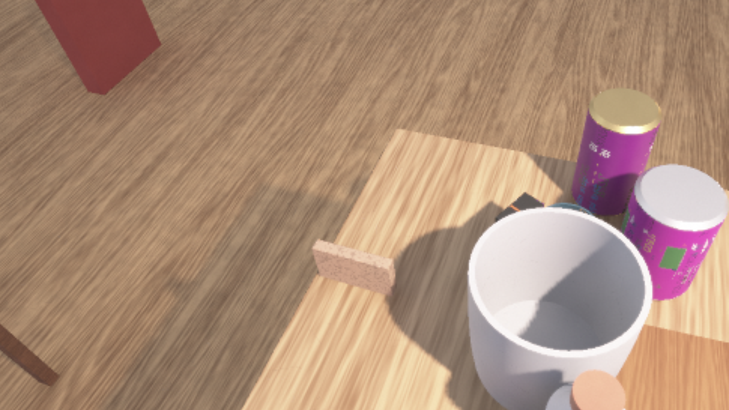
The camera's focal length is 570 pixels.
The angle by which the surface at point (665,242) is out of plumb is 0 deg.
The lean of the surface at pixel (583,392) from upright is 90 deg.
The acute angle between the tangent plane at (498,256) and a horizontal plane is 89 deg.
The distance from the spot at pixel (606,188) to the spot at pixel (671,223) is 118 mm.
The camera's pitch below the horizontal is 47 deg.
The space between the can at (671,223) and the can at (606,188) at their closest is 32 mm.
